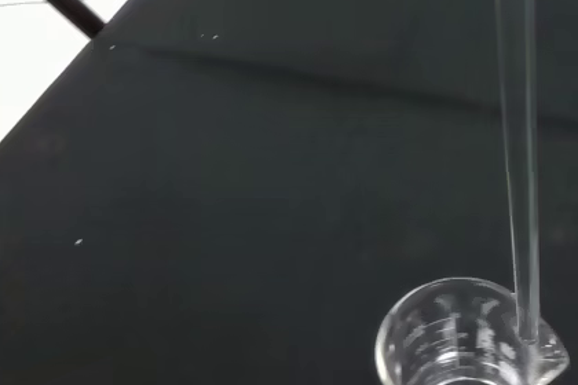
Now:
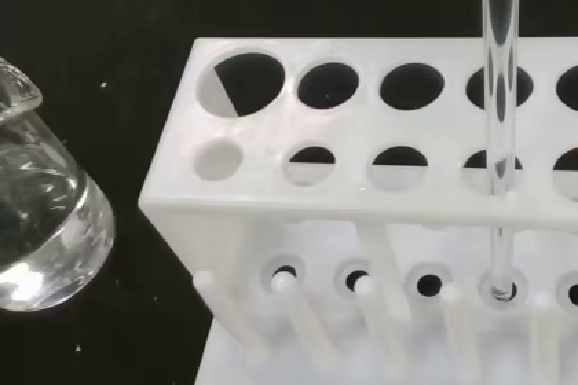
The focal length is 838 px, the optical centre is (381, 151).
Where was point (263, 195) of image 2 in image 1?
out of view
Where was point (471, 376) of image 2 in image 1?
out of view
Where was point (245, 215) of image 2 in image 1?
out of view
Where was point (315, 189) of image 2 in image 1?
out of view
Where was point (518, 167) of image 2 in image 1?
out of view
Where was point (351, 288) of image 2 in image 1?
out of view
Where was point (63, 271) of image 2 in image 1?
out of view
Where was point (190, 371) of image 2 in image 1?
out of view
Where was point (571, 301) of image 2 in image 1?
out of view
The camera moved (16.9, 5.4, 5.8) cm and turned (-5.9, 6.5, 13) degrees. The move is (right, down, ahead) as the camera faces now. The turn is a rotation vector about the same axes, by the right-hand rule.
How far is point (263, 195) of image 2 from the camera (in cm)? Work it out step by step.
Same point in image 1: out of view, so can't triangulate
Estimated depth ≈ 26.0 cm
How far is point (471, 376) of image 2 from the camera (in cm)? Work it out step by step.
Same point in image 1: out of view, so can't triangulate
Estimated depth ≈ 29.9 cm
